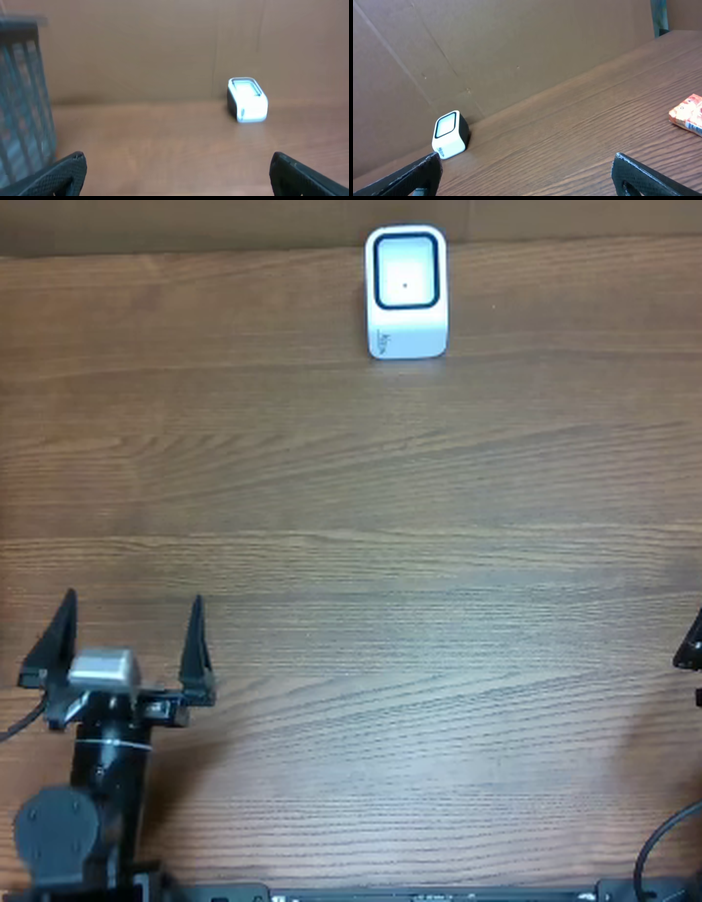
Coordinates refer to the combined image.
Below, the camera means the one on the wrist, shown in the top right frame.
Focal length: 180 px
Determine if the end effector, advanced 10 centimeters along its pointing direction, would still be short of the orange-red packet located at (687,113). Yes.
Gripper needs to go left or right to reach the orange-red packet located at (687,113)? Right.
